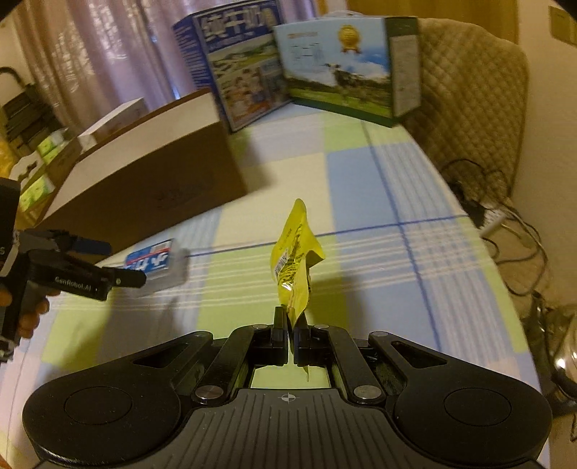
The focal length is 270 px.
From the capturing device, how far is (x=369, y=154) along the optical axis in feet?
1.241

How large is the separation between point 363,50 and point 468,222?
31.5cm

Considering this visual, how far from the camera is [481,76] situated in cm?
43.4

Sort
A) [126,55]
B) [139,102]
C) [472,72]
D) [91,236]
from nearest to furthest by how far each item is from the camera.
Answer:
[91,236] < [472,72] < [139,102] < [126,55]

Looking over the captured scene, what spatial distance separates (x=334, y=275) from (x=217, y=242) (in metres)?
0.153

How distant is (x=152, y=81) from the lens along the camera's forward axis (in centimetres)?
119.9

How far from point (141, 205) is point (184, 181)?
2.78 inches

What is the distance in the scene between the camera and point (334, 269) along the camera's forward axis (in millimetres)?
266

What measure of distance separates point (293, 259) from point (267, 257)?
159 millimetres

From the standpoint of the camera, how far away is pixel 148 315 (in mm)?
279

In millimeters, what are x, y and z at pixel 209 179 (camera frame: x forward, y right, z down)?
(338, -104, -93)

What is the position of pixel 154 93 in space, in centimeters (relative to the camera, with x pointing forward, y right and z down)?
(126.2, -79.3, -92.8)

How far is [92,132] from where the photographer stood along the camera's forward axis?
478mm

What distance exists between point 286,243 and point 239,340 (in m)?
0.076

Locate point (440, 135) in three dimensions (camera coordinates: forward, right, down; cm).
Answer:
(55.6, 38.5, -28.8)

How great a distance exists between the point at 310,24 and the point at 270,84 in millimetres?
180

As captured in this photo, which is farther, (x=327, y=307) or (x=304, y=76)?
(x=304, y=76)

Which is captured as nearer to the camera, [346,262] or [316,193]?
[346,262]

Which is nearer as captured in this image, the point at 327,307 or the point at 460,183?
the point at 327,307

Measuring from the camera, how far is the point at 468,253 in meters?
0.237

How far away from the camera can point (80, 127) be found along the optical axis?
1.324 m

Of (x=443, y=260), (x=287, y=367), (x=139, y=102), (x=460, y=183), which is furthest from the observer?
(x=460, y=183)

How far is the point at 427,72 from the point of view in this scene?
45.8 cm
